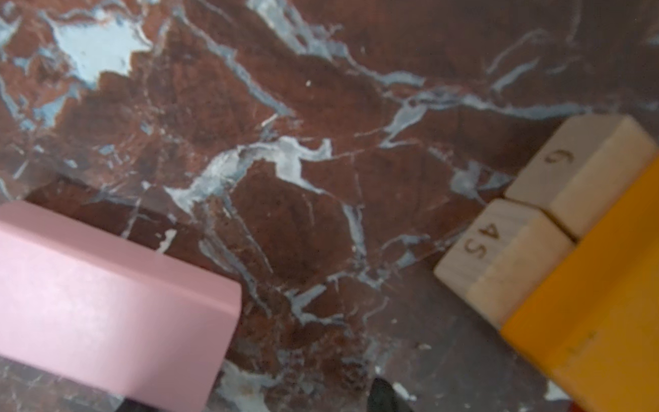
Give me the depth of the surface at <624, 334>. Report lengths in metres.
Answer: 0.078 metres.
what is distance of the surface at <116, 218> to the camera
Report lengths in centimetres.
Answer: 7.9 centimetres.
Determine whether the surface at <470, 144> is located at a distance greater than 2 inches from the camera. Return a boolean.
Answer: True
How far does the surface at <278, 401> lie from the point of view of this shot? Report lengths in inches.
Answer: 3.9 inches.
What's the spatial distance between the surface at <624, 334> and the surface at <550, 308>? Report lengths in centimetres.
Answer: 1.1 centimetres.
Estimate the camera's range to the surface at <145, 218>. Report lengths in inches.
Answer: 3.2 inches.
